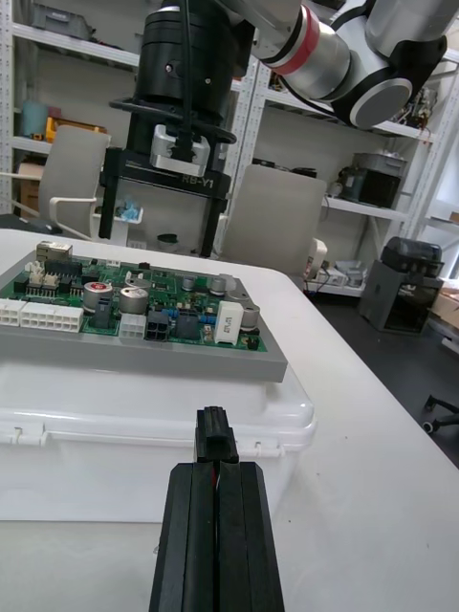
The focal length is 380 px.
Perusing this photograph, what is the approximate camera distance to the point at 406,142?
2.836 meters

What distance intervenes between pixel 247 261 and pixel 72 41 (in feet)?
5.436

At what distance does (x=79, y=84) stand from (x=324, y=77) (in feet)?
8.777

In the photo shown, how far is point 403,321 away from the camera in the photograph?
2642 mm

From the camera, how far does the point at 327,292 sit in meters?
2.828

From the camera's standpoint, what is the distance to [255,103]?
239.1 cm

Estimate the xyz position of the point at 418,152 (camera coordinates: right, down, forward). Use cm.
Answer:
(142.4, -113.0, 275.8)

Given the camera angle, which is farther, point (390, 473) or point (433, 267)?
point (433, 267)

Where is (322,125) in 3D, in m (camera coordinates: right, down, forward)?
(0.740, -1.375, 2.863)

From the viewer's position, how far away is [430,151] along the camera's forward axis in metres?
2.723

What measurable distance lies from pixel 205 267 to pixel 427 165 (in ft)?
8.522

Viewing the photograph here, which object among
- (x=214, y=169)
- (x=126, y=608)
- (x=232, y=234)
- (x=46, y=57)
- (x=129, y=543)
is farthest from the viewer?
(x=46, y=57)

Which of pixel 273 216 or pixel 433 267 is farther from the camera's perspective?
pixel 433 267

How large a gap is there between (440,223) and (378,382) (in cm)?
271.9

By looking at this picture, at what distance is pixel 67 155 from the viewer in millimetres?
1810

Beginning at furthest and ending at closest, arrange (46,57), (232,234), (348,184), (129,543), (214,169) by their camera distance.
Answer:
(348,184), (46,57), (232,234), (214,169), (129,543)

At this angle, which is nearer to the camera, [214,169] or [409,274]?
[214,169]

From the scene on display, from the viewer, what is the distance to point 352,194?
113.39 inches

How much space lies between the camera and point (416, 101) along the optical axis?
8.772 ft

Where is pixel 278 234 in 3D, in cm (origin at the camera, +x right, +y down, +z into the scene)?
(25.7, -34.3, 184.3)

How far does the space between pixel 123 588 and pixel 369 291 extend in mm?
2756

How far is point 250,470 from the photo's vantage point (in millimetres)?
105

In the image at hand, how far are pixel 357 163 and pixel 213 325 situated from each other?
3.089 metres
